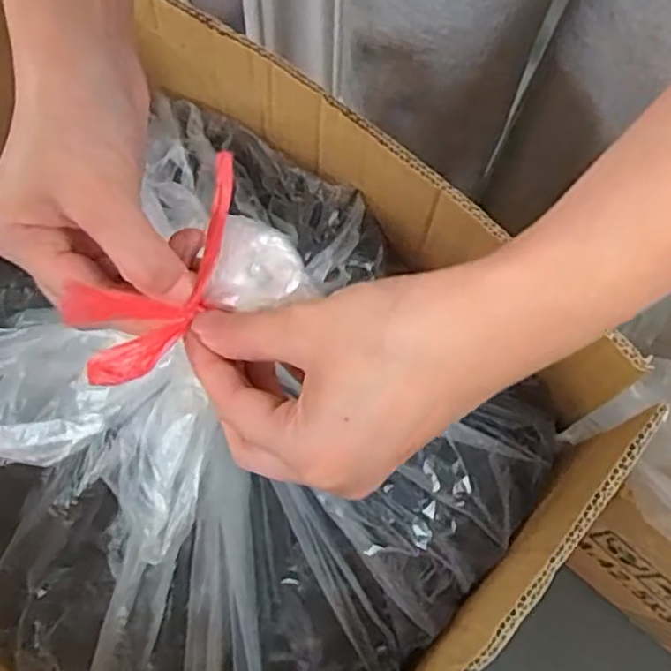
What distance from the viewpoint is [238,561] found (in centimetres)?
34.9

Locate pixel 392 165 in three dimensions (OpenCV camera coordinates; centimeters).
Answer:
(3.3, -9.9, 41.1)

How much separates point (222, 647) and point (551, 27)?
0.477 m

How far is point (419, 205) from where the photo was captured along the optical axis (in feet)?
1.385

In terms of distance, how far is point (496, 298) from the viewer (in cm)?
21.1

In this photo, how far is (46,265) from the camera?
0.271 meters

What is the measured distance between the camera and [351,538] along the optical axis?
13.54 inches

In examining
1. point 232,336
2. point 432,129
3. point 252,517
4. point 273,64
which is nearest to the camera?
point 232,336

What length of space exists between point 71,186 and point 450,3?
29.1cm

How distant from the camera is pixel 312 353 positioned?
230mm

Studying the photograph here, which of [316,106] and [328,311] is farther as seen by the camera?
[316,106]

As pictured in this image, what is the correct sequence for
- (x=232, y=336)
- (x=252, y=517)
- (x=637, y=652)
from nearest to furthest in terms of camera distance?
(x=232, y=336)
(x=252, y=517)
(x=637, y=652)

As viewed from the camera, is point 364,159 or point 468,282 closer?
point 468,282

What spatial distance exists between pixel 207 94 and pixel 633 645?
0.681 m

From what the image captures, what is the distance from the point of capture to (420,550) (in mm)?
383

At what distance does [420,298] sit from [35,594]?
0.966ft

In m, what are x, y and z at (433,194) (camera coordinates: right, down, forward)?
(0.056, -0.081, 0.405)

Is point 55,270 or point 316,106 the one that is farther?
point 316,106

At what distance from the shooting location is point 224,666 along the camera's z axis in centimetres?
36.9

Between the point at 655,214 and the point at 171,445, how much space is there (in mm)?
192

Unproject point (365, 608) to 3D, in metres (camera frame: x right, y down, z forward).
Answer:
(0.016, 0.149, 0.386)

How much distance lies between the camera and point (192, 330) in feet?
0.906

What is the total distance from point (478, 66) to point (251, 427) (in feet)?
1.198
